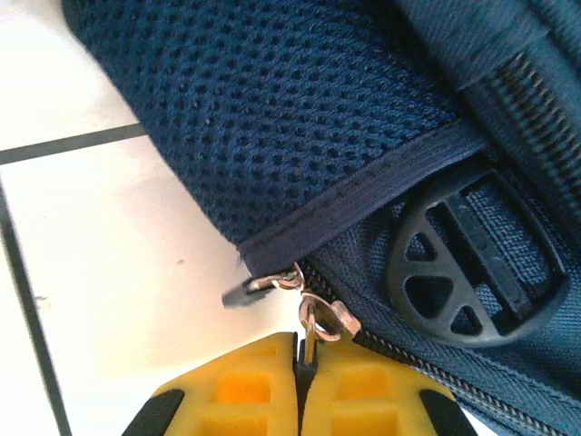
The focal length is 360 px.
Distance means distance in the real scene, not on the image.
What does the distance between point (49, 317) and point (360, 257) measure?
0.307ft

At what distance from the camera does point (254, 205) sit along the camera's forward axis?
7.8 cm

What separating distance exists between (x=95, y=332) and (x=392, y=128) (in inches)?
4.01

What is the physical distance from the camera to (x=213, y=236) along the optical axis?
0.114 meters

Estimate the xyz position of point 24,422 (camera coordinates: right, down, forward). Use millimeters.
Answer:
(-77, 59, 105)

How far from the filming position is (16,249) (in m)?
0.104

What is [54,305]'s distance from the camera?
0.106 meters

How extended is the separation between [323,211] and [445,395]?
0.040 m

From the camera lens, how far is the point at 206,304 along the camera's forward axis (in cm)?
11.4

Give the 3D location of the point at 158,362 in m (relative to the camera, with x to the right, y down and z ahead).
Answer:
(-0.041, 0.044, 0.111)

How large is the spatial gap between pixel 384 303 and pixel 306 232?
0.89 inches

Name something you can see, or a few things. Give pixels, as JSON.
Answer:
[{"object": "round black plastic buckle", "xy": [473, 272]}]

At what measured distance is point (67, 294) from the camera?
10.6cm

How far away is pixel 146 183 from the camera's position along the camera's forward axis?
11.0 centimetres

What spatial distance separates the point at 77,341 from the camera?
10.7 centimetres

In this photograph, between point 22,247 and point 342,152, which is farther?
point 22,247

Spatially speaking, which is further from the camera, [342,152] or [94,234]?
[94,234]
